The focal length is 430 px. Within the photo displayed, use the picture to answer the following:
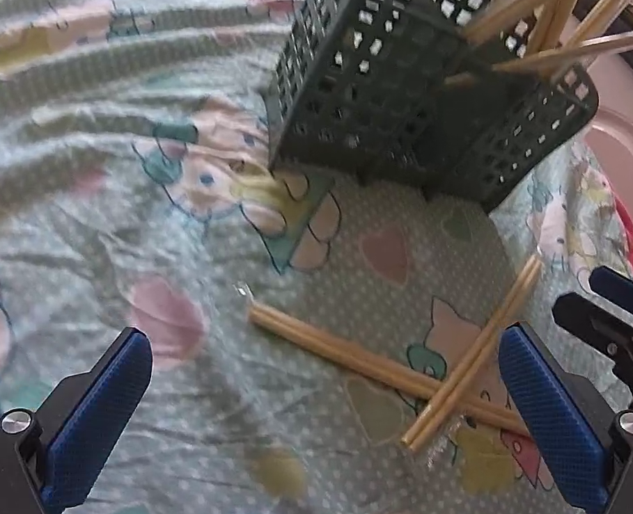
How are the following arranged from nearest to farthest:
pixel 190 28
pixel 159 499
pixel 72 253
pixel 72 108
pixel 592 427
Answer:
pixel 592 427 → pixel 159 499 → pixel 72 253 → pixel 72 108 → pixel 190 28

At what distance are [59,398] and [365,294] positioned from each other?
0.150 meters

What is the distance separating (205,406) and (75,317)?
0.058 m

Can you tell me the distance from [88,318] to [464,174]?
0.228 meters

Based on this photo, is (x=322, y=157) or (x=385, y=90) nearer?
(x=385, y=90)

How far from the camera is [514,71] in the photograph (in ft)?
0.615

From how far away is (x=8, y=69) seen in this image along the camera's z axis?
0.169 meters

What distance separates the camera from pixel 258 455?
14.4 cm

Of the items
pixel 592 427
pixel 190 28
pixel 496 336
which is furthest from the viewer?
pixel 190 28

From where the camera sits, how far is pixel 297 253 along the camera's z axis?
19.9cm

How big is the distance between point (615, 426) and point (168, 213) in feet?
0.577

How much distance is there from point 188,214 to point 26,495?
147 millimetres

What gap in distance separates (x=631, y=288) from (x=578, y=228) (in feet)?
0.494

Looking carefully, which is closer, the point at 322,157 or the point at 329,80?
the point at 329,80

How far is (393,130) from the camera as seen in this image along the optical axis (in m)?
0.220

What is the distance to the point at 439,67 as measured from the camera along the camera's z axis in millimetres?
184

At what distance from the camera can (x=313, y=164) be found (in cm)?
23.5

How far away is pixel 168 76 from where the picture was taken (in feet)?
0.734

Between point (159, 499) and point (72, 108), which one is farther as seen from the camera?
point (72, 108)

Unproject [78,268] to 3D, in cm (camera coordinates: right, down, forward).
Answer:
(-9.2, 0.6, 14.9)

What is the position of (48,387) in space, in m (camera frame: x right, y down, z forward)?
(-0.092, 0.047, 0.123)

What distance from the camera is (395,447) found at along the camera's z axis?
16.8cm

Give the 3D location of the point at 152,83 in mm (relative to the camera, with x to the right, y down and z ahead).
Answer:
(-93, -96, 215)
